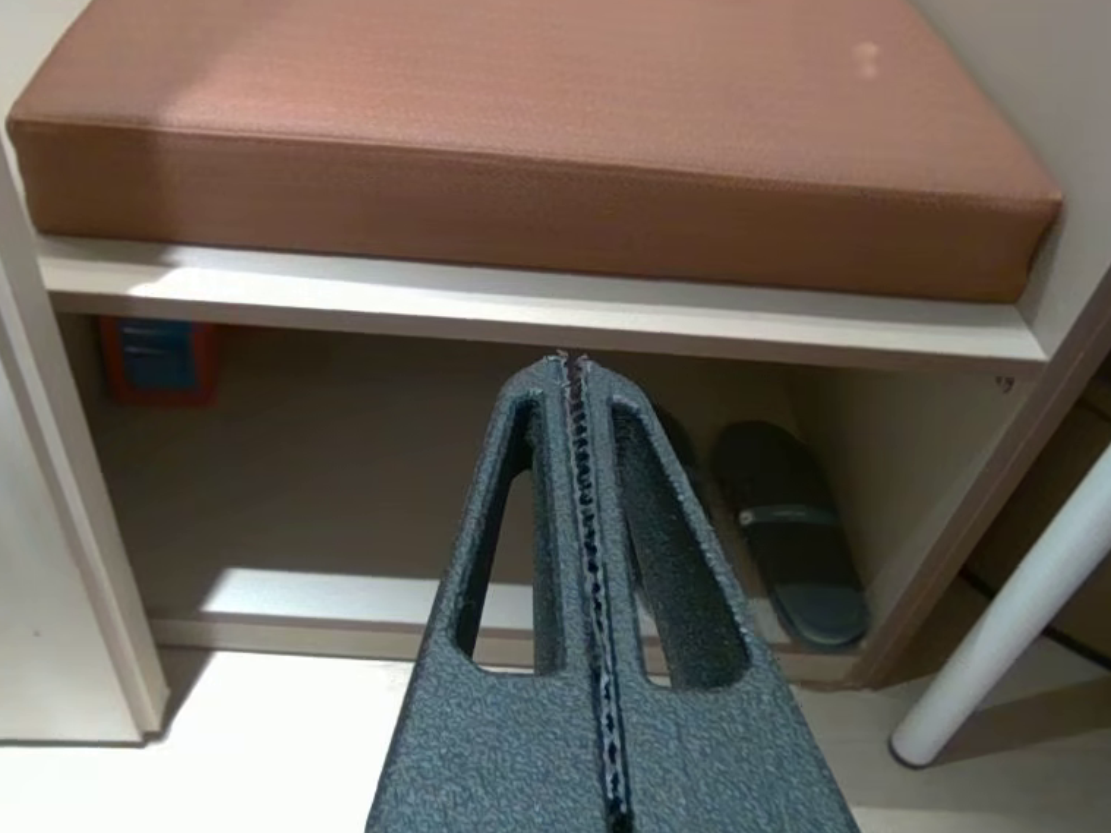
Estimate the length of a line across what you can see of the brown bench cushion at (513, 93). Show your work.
True span ≈ 66.7 cm
Endpoints: (47, 59), (1012, 130)
Apparent span = sqrt((1012 - 47)^2 + (130 - 59)^2) = 968 px
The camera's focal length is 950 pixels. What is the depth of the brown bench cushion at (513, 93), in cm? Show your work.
Distance = focal length * true span / apparent span = 950 * 66.7 / 968 = 65.5 cm
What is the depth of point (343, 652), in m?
0.91
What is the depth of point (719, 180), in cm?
60.5
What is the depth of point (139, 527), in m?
0.93
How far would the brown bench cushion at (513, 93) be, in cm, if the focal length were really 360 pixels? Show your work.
Distance = focal length * true span / apparent span = 360 * 66.7 / 968 = 24.8 cm
